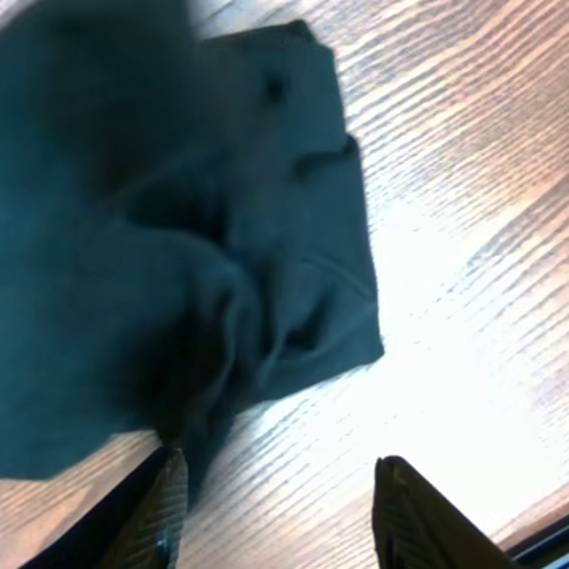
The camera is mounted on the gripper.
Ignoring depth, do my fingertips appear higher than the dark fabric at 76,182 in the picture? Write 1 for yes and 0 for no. 0
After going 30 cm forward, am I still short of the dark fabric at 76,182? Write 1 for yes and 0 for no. 0
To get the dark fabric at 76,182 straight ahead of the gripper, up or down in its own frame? Up
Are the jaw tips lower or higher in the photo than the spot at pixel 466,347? Lower
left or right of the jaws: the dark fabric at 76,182 Left
